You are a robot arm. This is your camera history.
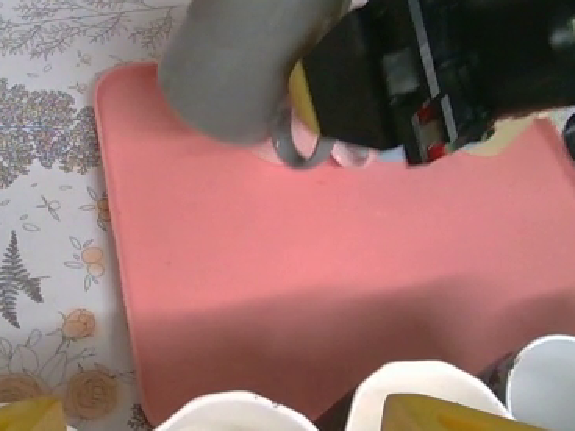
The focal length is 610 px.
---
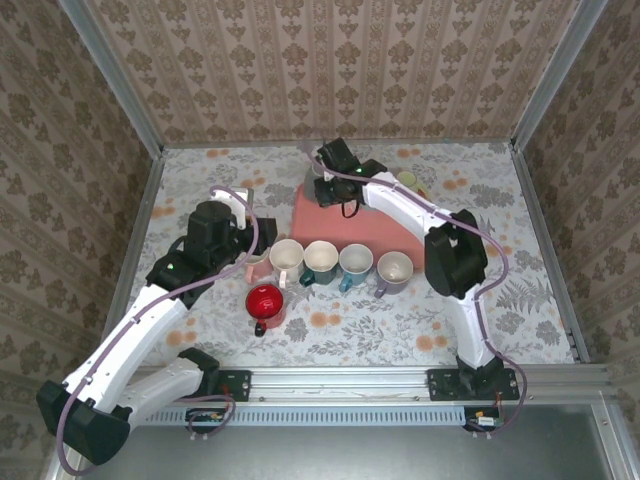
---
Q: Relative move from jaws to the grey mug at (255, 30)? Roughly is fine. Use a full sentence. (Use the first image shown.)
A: My fingers reach the grey mug at (255, 30) once I move 2 centimeters to the right, 2 centimeters up and 22 centimeters forward.
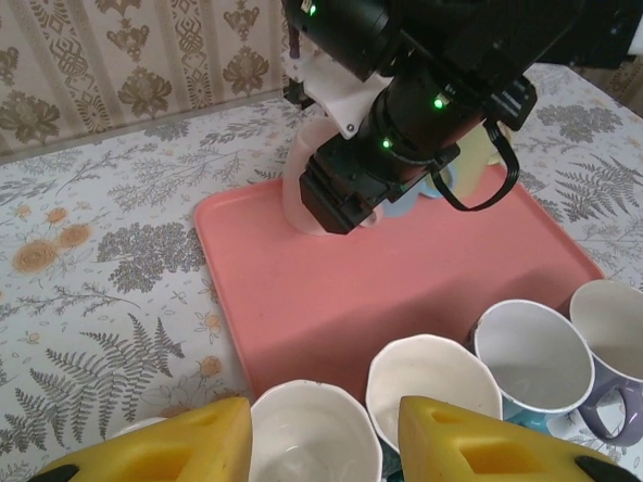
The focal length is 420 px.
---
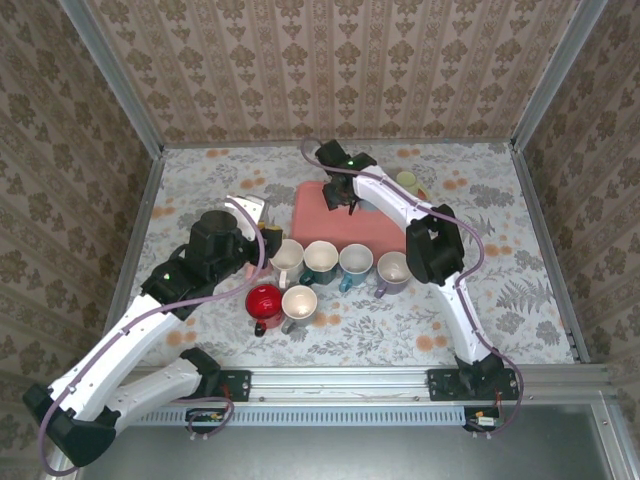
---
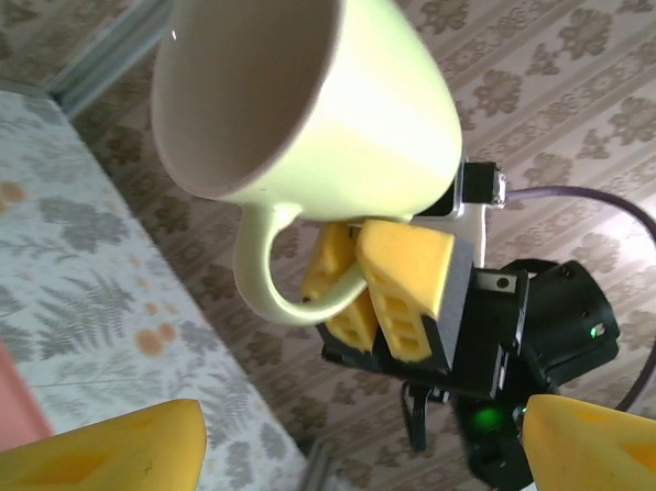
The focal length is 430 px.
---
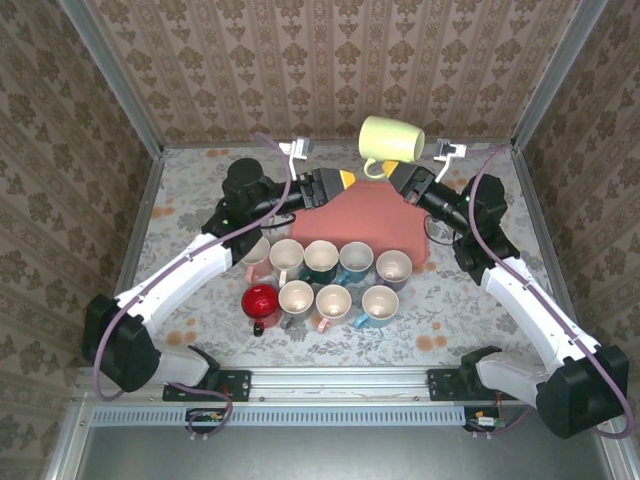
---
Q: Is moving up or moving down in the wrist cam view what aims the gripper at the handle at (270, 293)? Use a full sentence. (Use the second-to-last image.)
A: In the gripper's camera frame, the direction toward the handle at (270, 293) is up.
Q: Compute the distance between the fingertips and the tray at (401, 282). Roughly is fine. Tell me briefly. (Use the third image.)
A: The tray at (401, 282) lies roughly 35 centimeters from the fingertips.
